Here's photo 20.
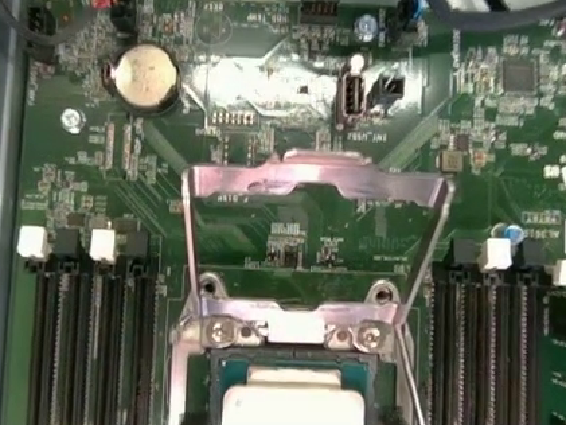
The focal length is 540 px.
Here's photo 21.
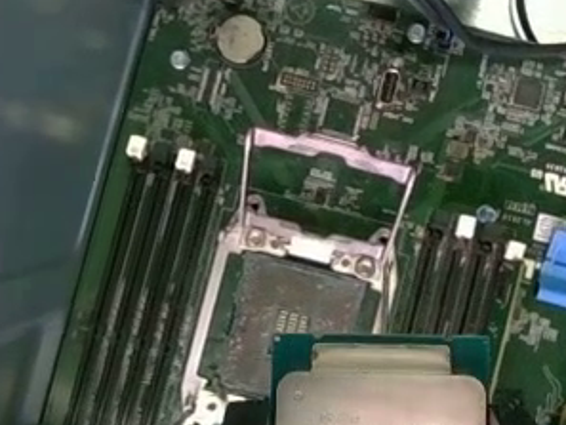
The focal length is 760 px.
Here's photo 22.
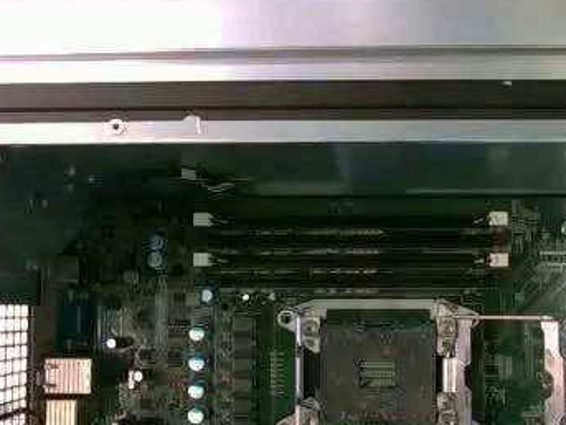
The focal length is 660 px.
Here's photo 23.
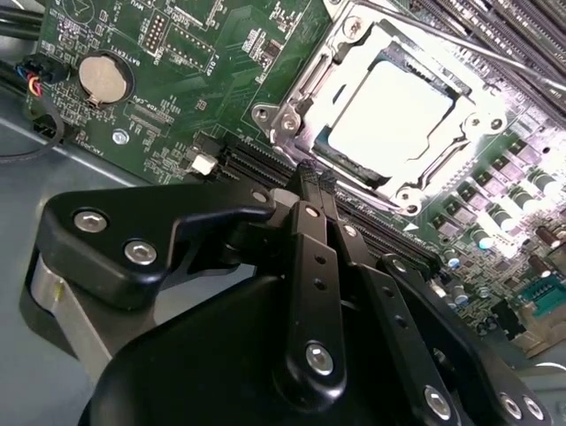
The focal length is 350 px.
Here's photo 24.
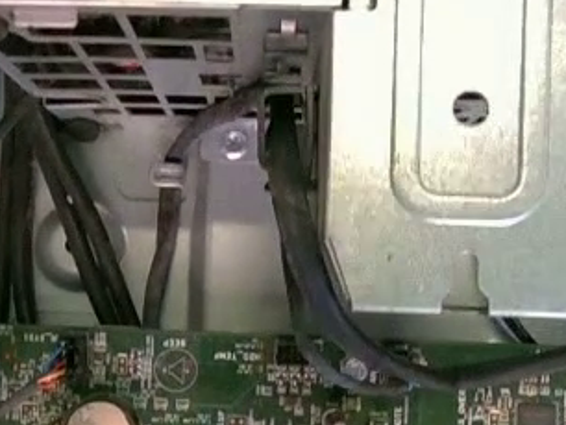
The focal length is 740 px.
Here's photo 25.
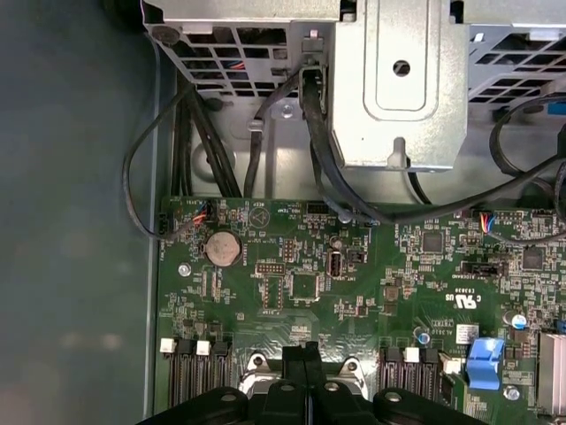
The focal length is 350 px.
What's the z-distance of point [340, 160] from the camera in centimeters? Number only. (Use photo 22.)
27.3
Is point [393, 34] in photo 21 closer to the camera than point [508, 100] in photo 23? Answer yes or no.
No.
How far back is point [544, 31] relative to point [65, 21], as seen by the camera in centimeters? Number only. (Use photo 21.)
8.7
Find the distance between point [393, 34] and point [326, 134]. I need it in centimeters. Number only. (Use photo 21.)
5.1
